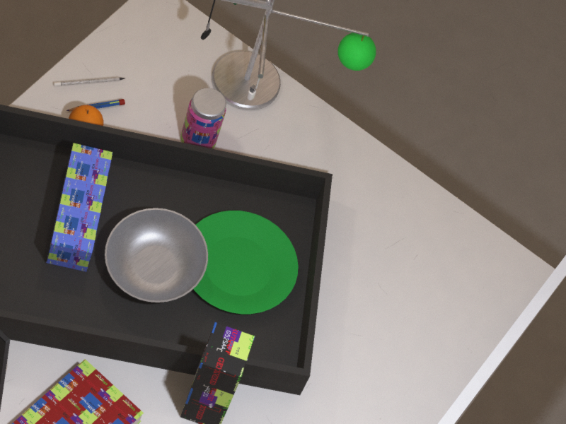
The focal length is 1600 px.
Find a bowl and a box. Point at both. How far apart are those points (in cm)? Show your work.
Bowl: at (156, 255), depth ≈ 271.3 cm
Box: at (79, 208), depth ≈ 267.3 cm
Offset across the image ≈ 14.9 cm
Depth offset = 271.3 − 267.3 = 4.0 cm
Total distance = √(offset across the image² + depth offset²) = √(14.9² + 4.0²) = 15.4 cm
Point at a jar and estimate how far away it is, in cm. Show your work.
Position in the image: (204, 118)
Edges: (197, 145), (212, 88)
Size in the image = √((212 − 197)² + (145 − 88)²) = 59 px
True size ≈ 10.8 cm
Depth = focal length × true size / size in the image = 1600 × 10.8 / 59 = 292.9 cm
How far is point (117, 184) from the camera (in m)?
2.792
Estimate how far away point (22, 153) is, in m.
2.785
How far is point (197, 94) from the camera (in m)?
2.777
